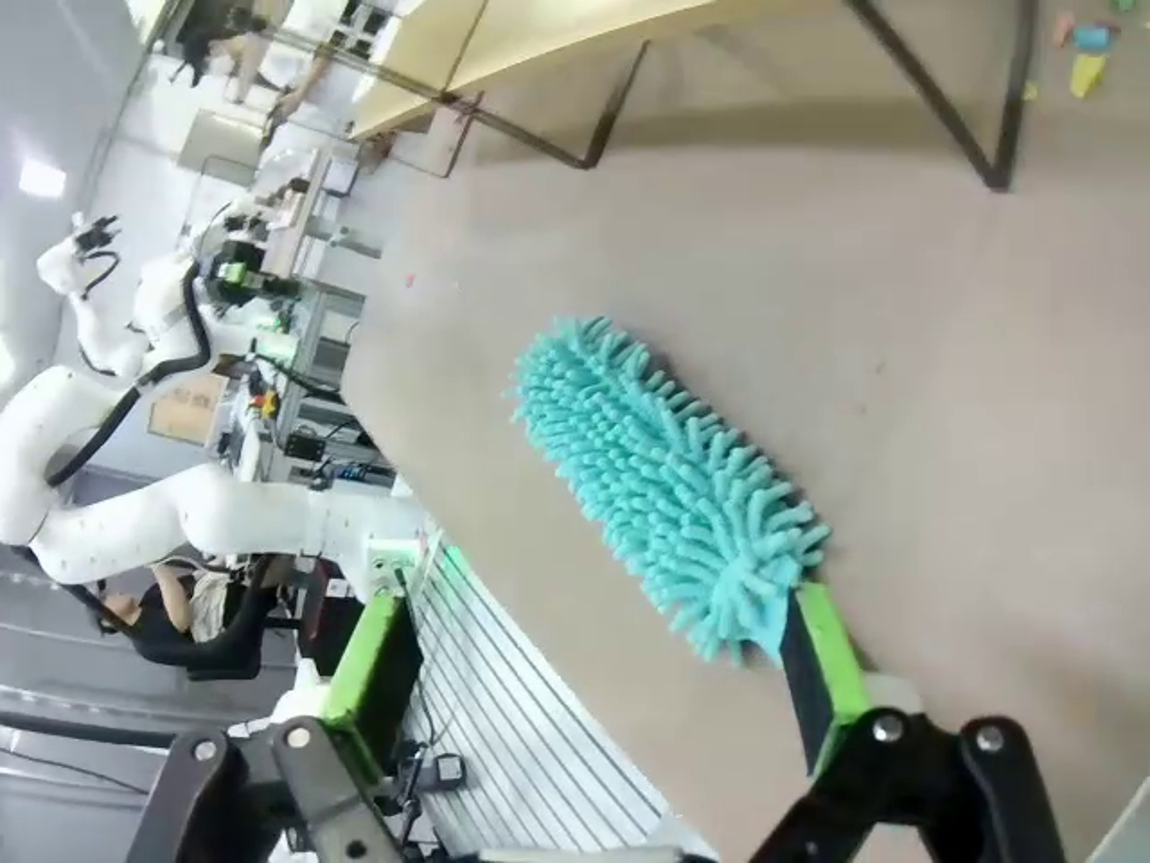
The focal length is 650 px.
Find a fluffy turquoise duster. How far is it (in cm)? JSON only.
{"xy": [692, 507], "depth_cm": 36.6}
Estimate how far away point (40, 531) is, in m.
0.671
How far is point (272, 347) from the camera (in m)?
2.224
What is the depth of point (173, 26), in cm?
437.0
